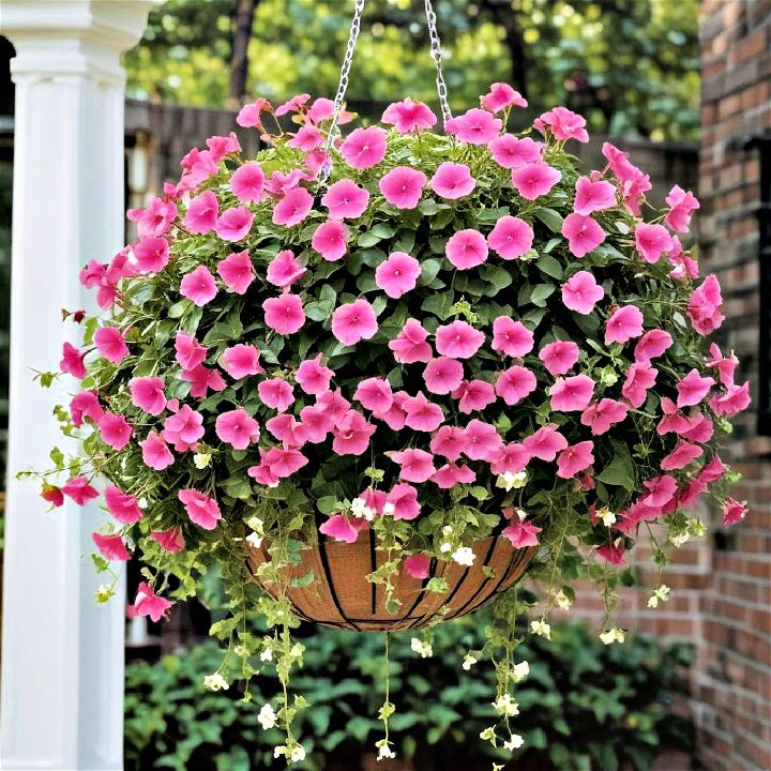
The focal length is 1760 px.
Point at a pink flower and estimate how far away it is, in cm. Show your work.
Pixel: (474, 126)
Edge pixels: (444, 126), (500, 126)
Size in pixels = 500 − 444 = 56 px
True size ≈ 6.3 cm
Distance = focal length × true size / size in pixels = 1760 × 6.3 / 56 = 198.0 cm
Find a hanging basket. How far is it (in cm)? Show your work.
Pixel: (369, 599)
Edge pixels: (256, 581), (524, 573)
Size in pixels = √((524 − 256)² + (581 − 573)²) = 268 px
True size ≈ 31.0 cm
Distance = focal length × true size / size in pixels = 1760 × 31.0 / 268 = 203.6 cm
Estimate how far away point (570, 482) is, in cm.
197.4
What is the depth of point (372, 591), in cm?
201.6
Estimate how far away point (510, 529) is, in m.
1.950
